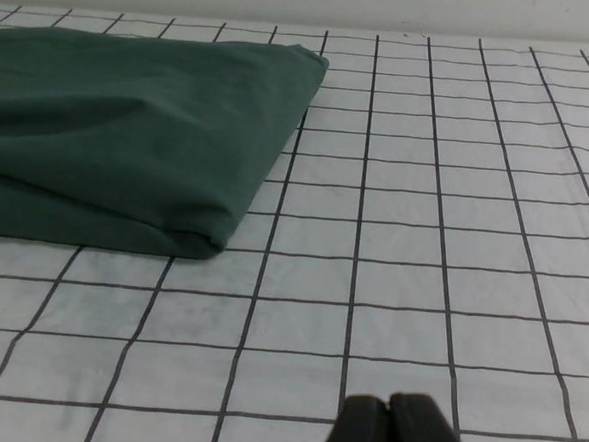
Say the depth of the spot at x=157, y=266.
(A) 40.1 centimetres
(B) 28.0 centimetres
A
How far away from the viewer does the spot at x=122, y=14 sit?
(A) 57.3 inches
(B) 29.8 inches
B
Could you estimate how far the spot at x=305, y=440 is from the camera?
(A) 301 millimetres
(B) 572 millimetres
A
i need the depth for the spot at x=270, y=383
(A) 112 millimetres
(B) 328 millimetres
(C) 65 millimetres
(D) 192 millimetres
B
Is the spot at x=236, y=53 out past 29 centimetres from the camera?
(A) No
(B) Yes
B
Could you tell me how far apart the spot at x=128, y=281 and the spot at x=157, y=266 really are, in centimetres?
1.8 centimetres
